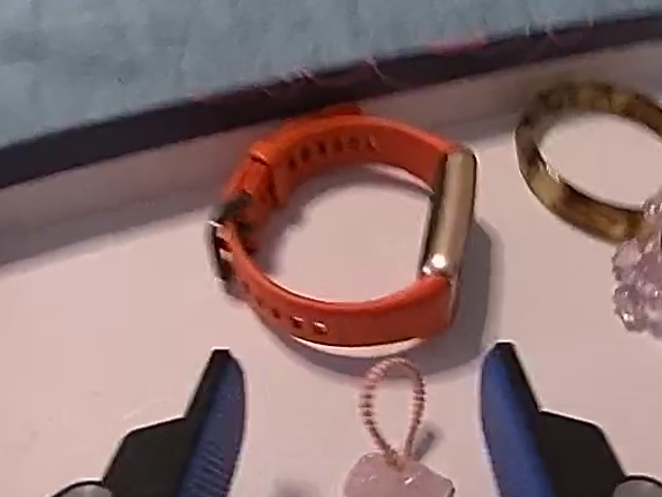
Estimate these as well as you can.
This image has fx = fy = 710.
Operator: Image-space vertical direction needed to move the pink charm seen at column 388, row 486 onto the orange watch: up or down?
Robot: Up.
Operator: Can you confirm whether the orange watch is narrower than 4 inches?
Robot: Yes.
